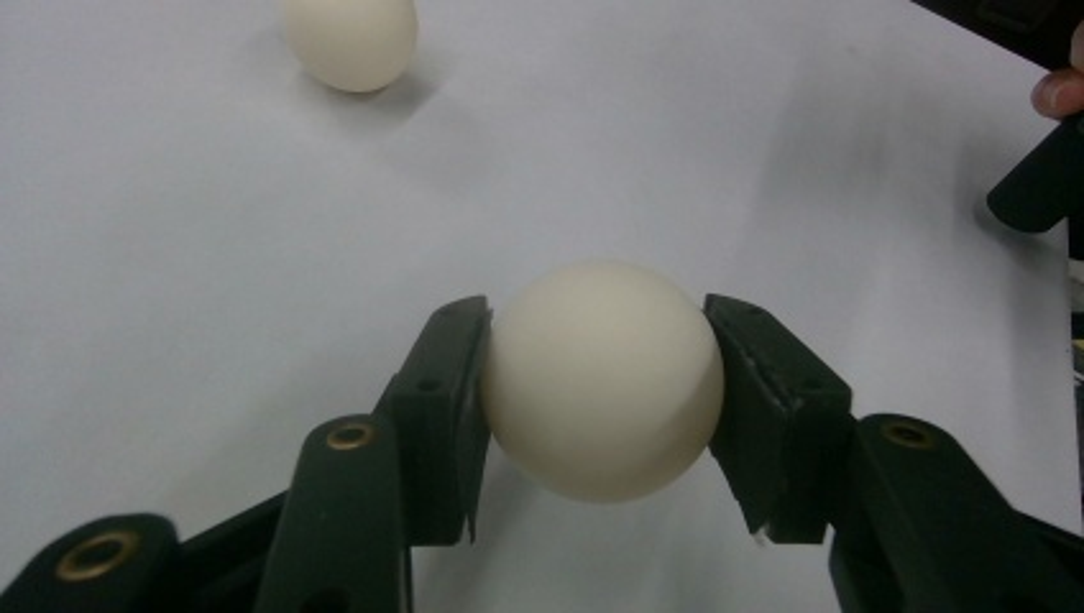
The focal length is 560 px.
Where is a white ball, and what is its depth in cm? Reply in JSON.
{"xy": [604, 363], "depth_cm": 7.0}
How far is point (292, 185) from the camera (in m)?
0.158
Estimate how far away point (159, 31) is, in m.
0.177
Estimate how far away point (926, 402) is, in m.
0.170
